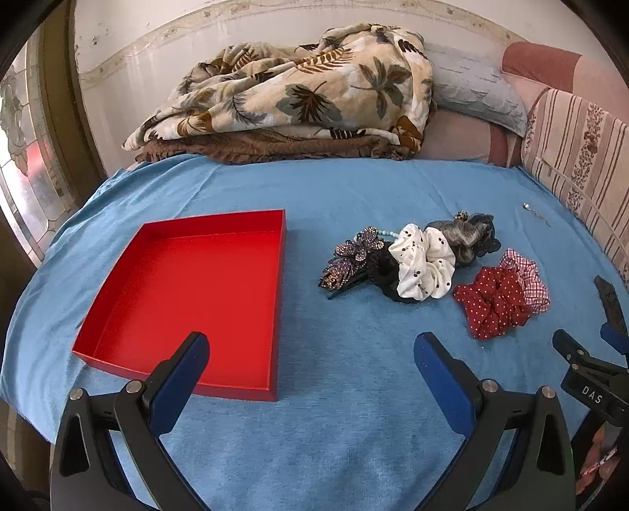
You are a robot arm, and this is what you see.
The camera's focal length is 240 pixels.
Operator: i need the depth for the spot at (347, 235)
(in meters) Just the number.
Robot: 0.330
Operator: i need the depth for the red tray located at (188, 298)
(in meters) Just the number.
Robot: 0.255
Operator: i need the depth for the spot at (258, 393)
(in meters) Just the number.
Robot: 0.159
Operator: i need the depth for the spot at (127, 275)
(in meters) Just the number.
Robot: 0.274
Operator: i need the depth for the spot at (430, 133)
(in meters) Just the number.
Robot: 0.526
